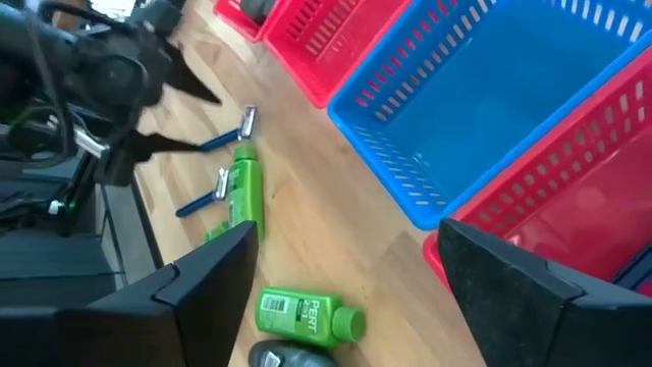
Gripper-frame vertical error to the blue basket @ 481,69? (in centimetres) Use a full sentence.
The TCP, moving up or down in the tool frame to center on the blue basket @ 481,69, needs to go 4.9 centimetres up.
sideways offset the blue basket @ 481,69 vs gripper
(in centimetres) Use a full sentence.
In the left-right direction, the blue basket @ 481,69 is displaced from the claw by 9.7 centimetres to the right.
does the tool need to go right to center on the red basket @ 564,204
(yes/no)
Yes
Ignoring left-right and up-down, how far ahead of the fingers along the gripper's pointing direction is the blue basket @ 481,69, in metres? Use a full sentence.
The forward distance from the fingertips along the gripper's axis to the blue basket @ 481,69 is 0.141 metres.
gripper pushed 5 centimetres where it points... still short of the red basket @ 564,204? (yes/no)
Yes
